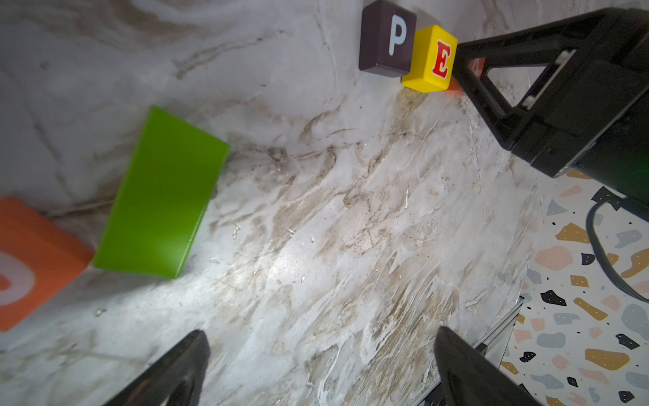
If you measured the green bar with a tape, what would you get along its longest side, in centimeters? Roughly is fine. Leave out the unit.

6

